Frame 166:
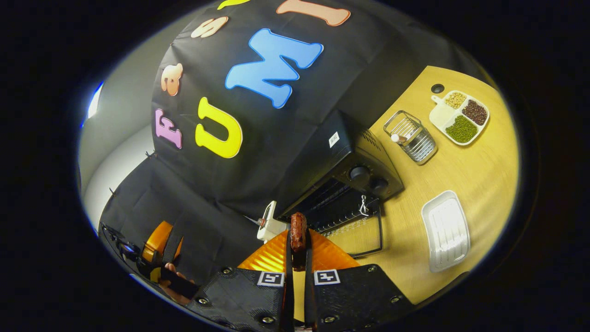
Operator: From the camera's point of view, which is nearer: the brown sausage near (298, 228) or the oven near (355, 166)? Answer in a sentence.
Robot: The closer one is the brown sausage.
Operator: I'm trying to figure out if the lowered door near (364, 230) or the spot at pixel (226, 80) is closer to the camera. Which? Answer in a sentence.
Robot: It looks like the lowered door near (364, 230) is nearer.
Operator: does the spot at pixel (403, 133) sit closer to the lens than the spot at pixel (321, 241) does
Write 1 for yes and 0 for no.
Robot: 0
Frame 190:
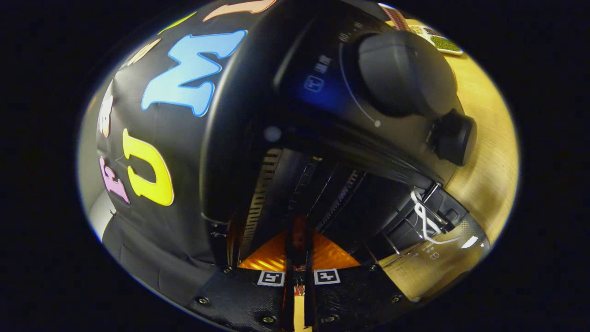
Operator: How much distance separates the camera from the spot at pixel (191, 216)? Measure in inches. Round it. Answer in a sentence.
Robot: It's roughly 17 inches from the lens.
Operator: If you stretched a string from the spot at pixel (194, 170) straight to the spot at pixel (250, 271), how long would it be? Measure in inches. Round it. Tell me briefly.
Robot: ~16 inches
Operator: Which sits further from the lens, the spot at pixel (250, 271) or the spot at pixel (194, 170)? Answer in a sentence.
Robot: The spot at pixel (194, 170) lies farther out.
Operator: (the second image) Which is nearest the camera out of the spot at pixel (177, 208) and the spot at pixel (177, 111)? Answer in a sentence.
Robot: The spot at pixel (177, 111) is closer to the camera.
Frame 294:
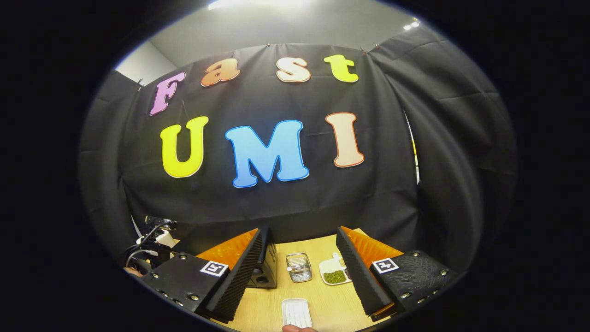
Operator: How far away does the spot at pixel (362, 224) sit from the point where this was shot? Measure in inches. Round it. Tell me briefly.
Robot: 26 inches from the camera.
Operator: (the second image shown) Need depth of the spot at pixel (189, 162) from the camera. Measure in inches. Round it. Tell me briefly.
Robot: 14 inches or so.
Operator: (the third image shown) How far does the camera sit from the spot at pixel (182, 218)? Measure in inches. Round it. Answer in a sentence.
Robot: Its depth is about 22 inches.
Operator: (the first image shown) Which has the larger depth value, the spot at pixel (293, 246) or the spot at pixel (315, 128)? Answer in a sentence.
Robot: The spot at pixel (315, 128) sits farther back.
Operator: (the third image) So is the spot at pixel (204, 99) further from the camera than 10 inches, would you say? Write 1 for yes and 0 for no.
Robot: 1
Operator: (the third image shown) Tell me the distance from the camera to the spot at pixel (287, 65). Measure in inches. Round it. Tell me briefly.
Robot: Around 24 inches.
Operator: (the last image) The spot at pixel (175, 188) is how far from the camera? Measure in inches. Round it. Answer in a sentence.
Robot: I'd say 21 inches.
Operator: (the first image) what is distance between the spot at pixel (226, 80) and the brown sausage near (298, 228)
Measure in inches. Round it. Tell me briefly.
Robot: roughly 25 inches
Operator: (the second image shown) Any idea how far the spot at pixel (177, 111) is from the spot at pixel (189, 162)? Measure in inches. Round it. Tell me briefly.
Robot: Just about 7 inches.
